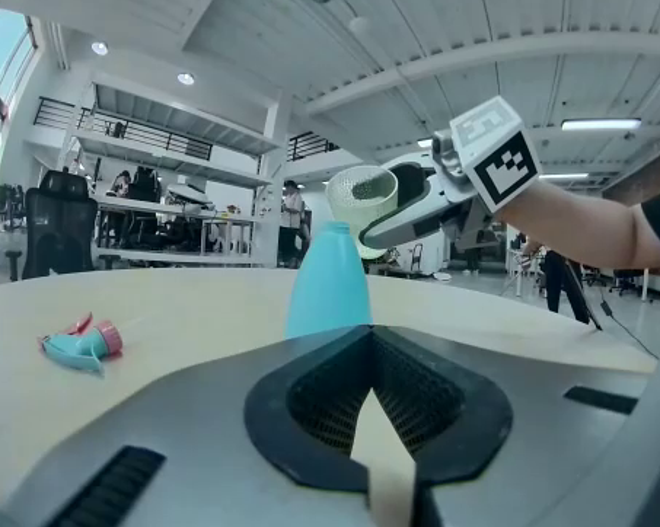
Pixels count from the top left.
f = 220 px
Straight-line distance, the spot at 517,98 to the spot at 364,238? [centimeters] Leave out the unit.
351.3
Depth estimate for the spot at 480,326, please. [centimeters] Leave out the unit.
29.6
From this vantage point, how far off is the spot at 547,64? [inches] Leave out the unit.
40.1
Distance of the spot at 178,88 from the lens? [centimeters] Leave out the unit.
448.3
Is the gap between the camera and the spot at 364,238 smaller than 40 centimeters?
yes
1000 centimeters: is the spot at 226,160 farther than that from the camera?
no
